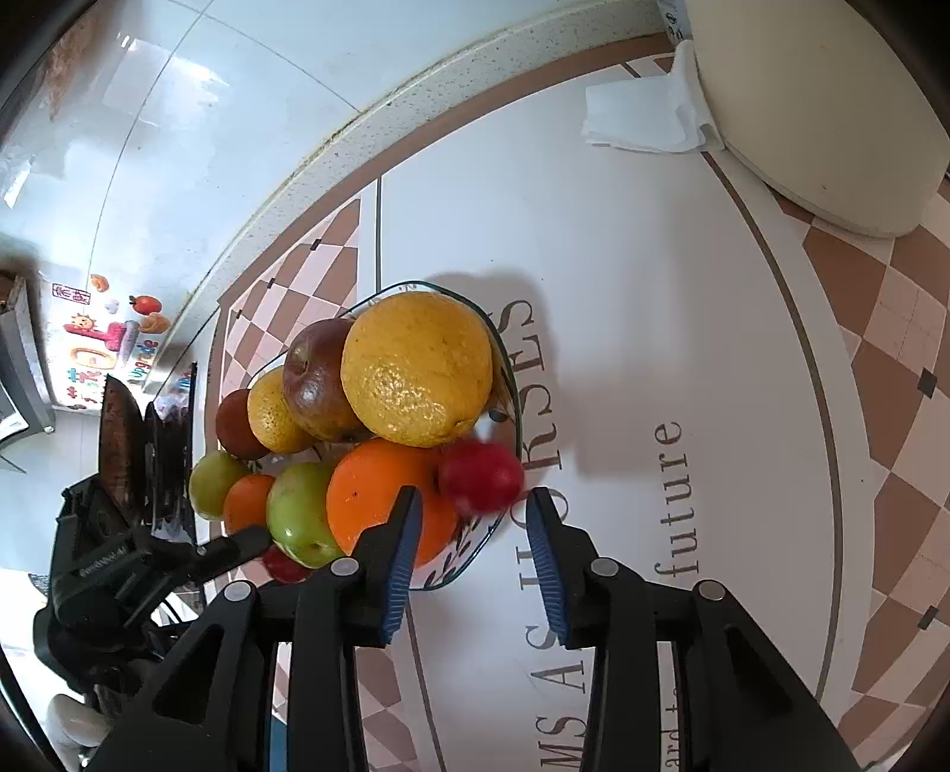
Judging by eye, the plum is 13.0 centimetres from the camera.
Measured across, the plum comes to 3.2 centimetres.
The z-distance from the camera to the bowl is 14.6 centimetres.
The Euclidean distance from the bowl at (505, 380) to the plum at (483, 477) measures 4.0 centimetres.
